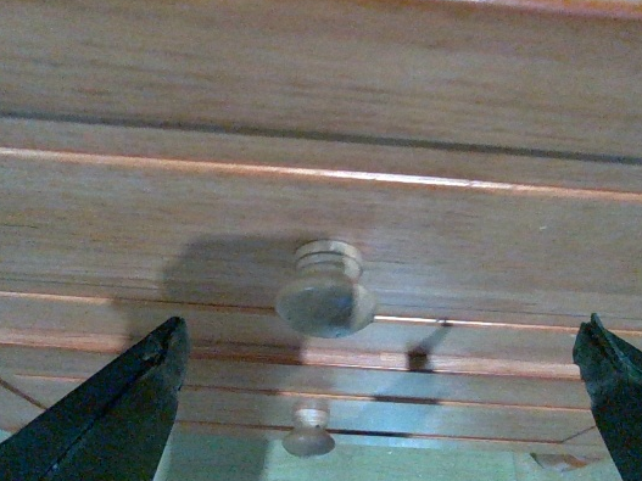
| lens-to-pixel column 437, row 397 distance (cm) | 19.5 |
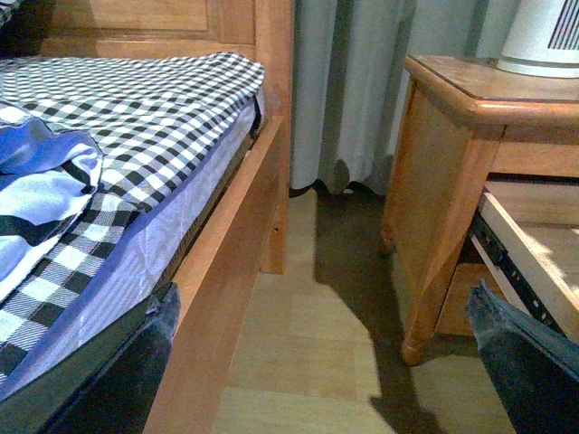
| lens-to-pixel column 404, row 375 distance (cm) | 64.7 |
